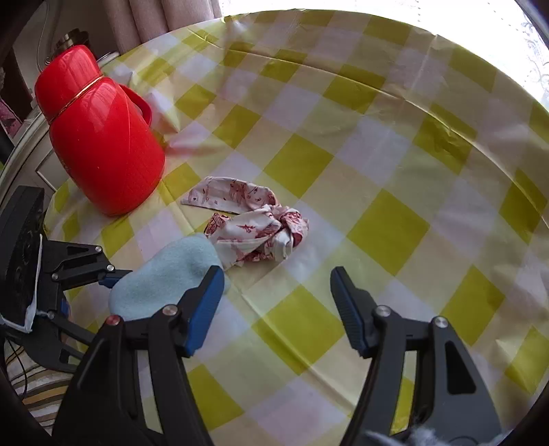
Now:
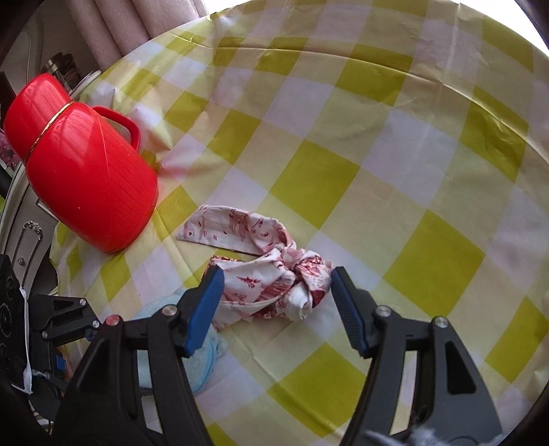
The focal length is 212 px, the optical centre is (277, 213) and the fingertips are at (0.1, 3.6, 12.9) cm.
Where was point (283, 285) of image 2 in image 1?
[272, 230]
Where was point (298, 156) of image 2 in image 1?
[287, 146]
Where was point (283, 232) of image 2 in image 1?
[273, 197]
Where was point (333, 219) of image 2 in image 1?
[310, 192]
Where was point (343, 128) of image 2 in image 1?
[325, 127]
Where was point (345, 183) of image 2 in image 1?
[321, 167]
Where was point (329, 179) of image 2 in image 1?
[310, 163]
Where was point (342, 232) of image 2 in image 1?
[317, 201]
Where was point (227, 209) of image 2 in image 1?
[229, 179]
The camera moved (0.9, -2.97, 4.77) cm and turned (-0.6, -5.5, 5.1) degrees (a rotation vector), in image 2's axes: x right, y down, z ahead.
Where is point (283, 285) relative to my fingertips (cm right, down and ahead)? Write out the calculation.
Match in image 1: (272, 230)
Lens distortion: small
Corrected for the turn = (272, 230) rotated by (0.6, 5.5, -5.1) degrees = (294, 227)
Shift in y = 227 - 285 = -58 px
Pixels from centre = 227 - 213 = 14 px
Depth = (focal length × move down - pixels from centre × move ahead) / shift = (212 × (-2.97) - 14 × 4.77) / (-58) = (-629.64 - 66.78) / (-58) = -696.42 / (-58) = 12.0 cm
Right of the camera = (x - centre x) × depth / focal length = (283 - 277) × 12.0 / 212 = 0.3 cm
Down from the camera = (y - centre y) × depth / focal length = (285 - 213) × 12.0 / 212 = 4.1 cm
From the fingertips = (right, down, depth) - fingertips = (0.3, 4.1, 12.0) - (0.1, 3.6, 12.9) = (0.2, 0.5, -0.9) cm
Between the fingers? yes
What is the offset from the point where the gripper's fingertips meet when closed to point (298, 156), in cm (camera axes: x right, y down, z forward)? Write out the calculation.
Match in image 1: (287, 146)
Lens distortion: too large to triangulate
Estimated depth ≈ 17.0 cm
Right of the camera = (x - centre x) × depth / focal length = (298 - 277) × 17.0 / 212 = 1.7 cm
Down from the camera = (y - centre y) × depth / focal length = (156 - 213) × 17.0 / 212 = -4.6 cm
From the fingertips = (right, down, depth) - fingertips = (1.7, -4.6, 17.0) - (0.1, 3.6, 12.9) = (1.6, -8.2, 4.1) cm
Between the fingers? no
